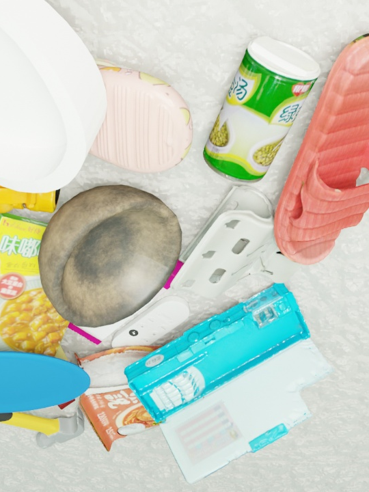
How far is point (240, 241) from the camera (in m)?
0.651
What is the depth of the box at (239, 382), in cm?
78.1
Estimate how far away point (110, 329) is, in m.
0.796
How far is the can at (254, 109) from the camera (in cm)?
58.1
